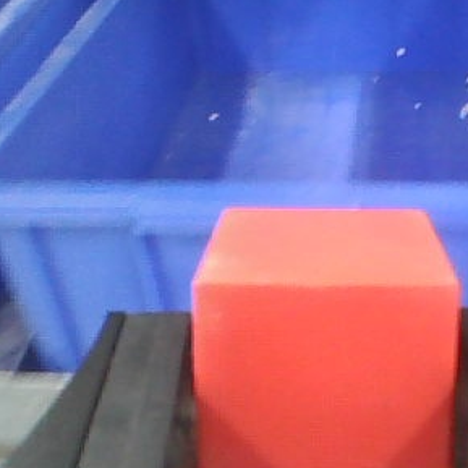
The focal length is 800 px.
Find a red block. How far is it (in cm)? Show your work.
Position in the image: (327, 308)
Edge pixels: (193, 362), (455, 362)
Span in pixels = 455 - 193 = 262 px
Real span ≈ 3.4 cm
Depth = focal length · real span / span in pixels = 800 · 3.4 / 262 = 10.4 cm
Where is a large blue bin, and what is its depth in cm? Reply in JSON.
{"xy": [324, 62], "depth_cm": 90.8}
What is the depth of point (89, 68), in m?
0.64
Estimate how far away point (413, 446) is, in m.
0.11
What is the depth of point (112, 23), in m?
0.68
